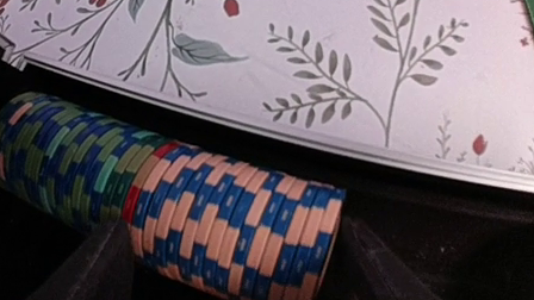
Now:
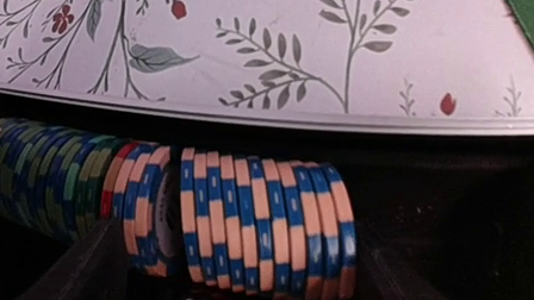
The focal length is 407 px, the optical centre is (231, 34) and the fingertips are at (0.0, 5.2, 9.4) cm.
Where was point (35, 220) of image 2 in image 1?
[58, 207]
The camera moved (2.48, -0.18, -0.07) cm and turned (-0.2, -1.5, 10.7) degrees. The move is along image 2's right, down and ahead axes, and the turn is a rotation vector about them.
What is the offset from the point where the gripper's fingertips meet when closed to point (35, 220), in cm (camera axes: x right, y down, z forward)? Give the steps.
In image 1: (58, 207)
Lens distortion: too large to triangulate
Depth by eye ≈ 10.7 cm
Right of the camera ≈ -6.1 cm
Down from the camera ≈ 5.8 cm
From the fingertips = (right, down, depth) − fingertips = (-6.1, 5.8, 10.7) − (0.0, 5.2, 9.4) = (-6.1, 0.6, 1.3) cm
Would closing now pinch that exact spot? no
